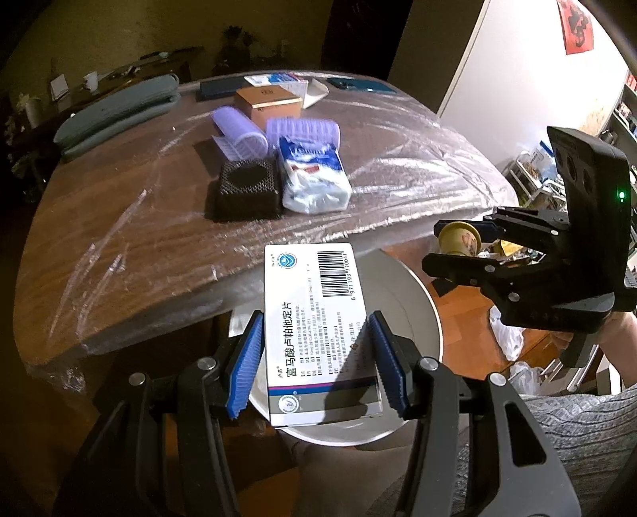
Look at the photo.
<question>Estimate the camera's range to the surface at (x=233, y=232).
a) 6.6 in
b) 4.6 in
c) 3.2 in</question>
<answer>a</answer>
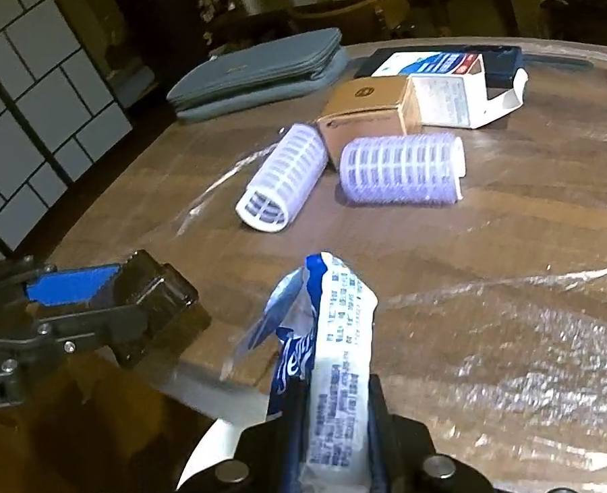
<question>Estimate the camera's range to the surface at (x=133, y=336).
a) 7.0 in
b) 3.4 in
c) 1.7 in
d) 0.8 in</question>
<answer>a</answer>
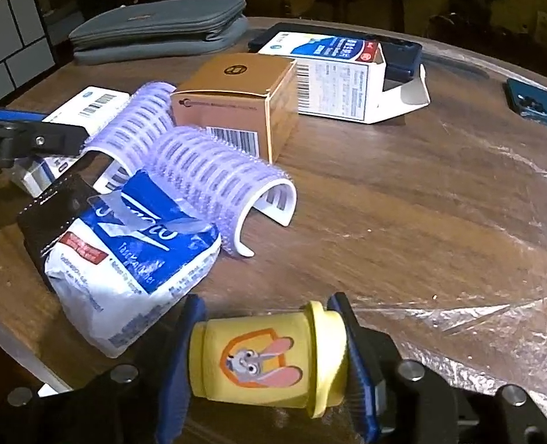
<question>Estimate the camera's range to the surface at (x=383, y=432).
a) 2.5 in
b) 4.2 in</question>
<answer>a</answer>
